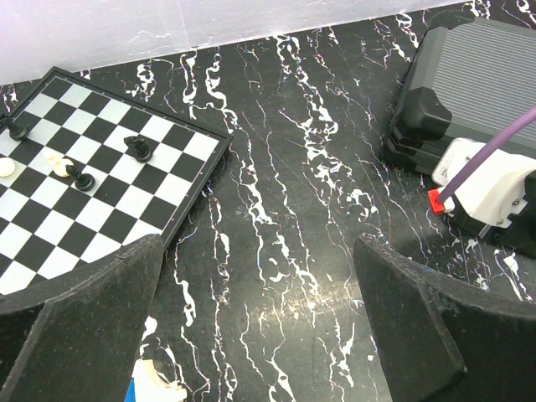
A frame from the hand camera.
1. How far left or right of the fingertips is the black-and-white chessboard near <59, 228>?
247 mm left.
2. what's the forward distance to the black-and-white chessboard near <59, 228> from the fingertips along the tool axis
150 mm.
